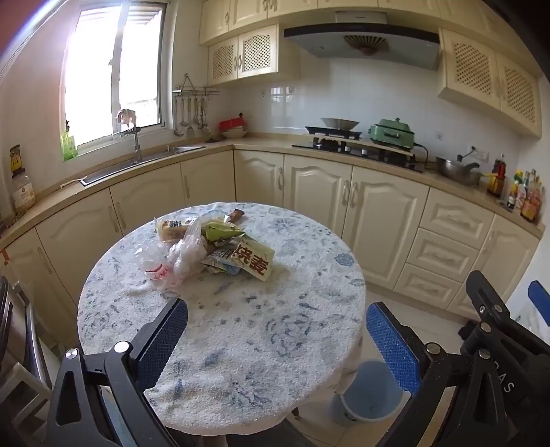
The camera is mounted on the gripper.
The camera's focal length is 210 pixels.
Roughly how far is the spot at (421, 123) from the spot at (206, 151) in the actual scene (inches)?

The spot at (206, 151) lies at a distance from the spot at (421, 123) of about 56.1 inches.

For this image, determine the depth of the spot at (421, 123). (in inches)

Looking through the camera, the spot at (421, 123) is about 41.5 inches away.

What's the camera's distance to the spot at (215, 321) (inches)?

In camera coordinates, the spot at (215, 321) has a depth of 12.1 inches.

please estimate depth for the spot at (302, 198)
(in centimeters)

The spot at (302, 198) appears at a camera distance of 129.6 centimeters.

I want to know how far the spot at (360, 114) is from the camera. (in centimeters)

Measured from the camera, the spot at (360, 114) is 126.6 centimeters away.

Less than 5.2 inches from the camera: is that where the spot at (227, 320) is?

No.

